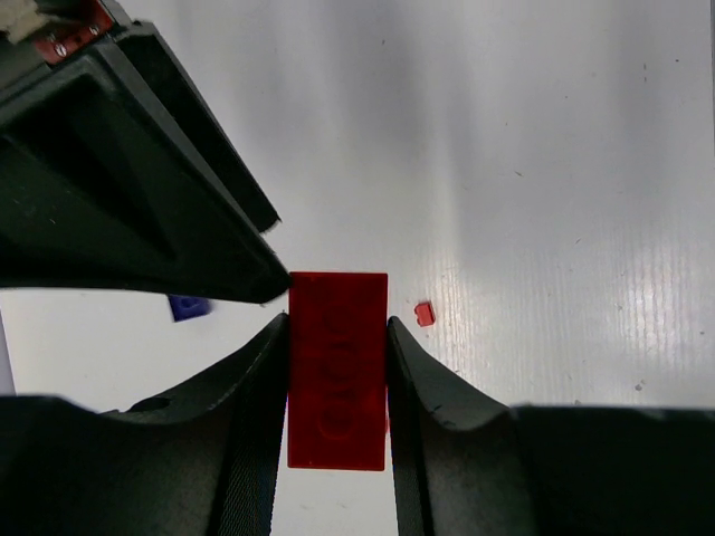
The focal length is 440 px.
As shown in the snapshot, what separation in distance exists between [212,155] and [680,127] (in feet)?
0.884

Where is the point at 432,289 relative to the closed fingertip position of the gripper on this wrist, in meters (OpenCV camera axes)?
(0.063, -0.004, 0.177)

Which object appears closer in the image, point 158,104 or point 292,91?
point 158,104

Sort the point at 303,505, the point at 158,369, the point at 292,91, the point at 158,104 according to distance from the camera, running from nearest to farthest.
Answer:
1. the point at 158,104
2. the point at 292,91
3. the point at 303,505
4. the point at 158,369

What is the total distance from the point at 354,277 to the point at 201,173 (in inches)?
2.33

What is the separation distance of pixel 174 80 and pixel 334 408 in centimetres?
12.4

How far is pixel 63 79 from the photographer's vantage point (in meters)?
0.084

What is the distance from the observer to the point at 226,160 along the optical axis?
0.544 feet

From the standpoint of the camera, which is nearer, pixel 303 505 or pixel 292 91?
pixel 292 91

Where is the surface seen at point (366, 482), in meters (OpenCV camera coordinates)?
(0.009, 0.180, 0.368)

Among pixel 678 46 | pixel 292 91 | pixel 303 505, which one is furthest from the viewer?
pixel 303 505

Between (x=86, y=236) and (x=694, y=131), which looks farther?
(x=694, y=131)

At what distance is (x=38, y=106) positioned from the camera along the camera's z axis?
0.278 ft

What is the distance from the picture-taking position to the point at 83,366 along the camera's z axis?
18.87 inches

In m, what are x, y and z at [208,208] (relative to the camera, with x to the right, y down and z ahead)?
(-0.038, -0.016, 0.113)

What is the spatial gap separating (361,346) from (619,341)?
22.4 cm

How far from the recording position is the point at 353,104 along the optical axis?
0.329m

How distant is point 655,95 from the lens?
26.1 centimetres

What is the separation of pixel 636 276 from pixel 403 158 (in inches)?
6.84

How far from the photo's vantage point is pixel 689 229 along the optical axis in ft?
0.866

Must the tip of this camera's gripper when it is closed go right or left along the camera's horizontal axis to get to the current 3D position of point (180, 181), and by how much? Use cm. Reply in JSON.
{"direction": "left", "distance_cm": 3.7}

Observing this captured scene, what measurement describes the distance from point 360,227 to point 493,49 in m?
0.153

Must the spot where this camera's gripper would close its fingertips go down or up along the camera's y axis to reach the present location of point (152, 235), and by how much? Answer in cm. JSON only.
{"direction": "up", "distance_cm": 2.7}

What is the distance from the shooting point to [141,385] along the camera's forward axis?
450 millimetres

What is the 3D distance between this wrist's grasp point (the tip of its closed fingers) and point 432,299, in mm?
189

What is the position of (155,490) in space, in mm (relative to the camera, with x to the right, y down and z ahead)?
(-23, 26, 51)

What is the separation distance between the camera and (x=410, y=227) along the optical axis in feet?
1.068
